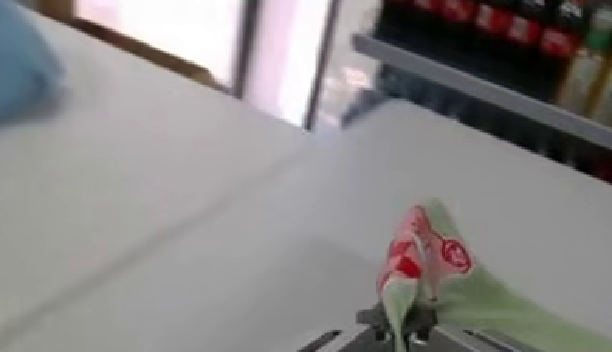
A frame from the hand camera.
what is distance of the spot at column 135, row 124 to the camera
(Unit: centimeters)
approximately 43.8 cm
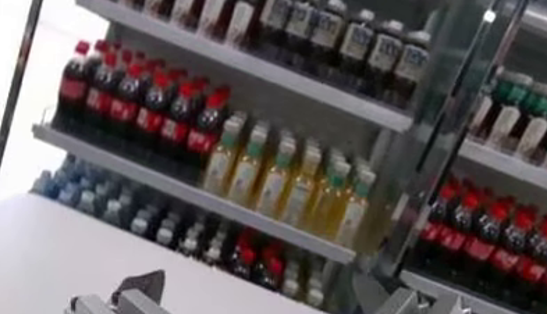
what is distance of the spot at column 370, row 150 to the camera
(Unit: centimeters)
approximately 147.2 cm
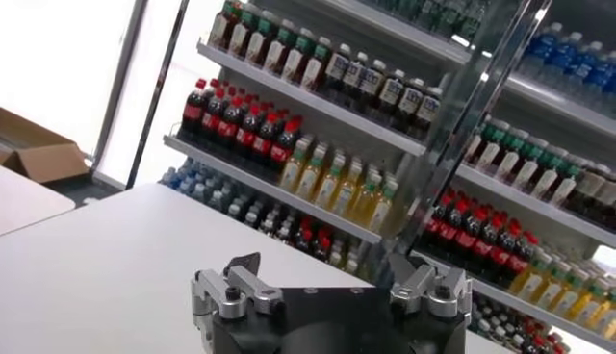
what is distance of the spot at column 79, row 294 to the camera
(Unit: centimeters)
approximately 35.7 cm
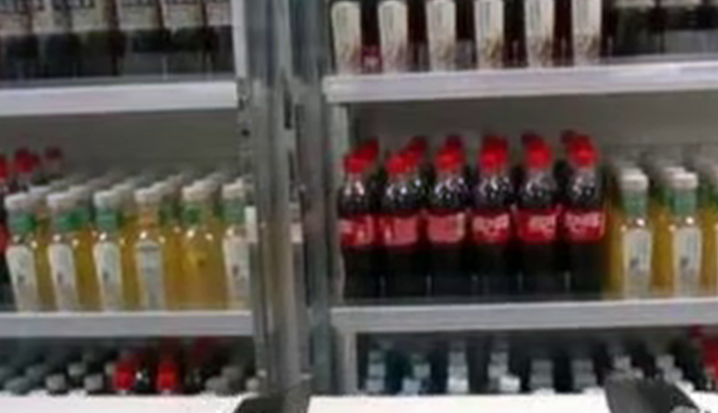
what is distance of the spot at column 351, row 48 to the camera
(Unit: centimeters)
approximately 117.4 cm
